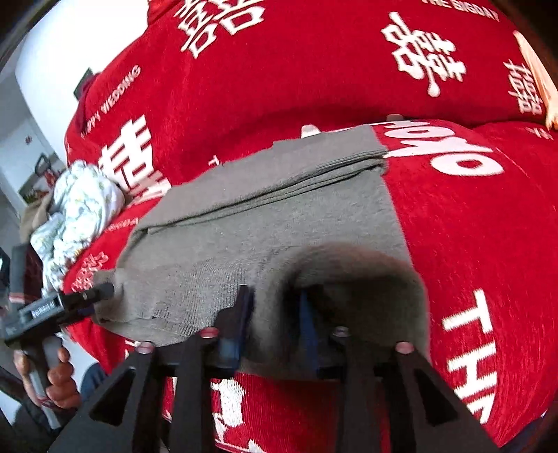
the spot at <373, 303> range from camera ... 4.3 inches
the spot at <324, 221> distance from viewpoint ... 7.5 inches
estimated 3D distance, the spot at <446, 167> to the spot at <233, 367> ... 11.0 inches
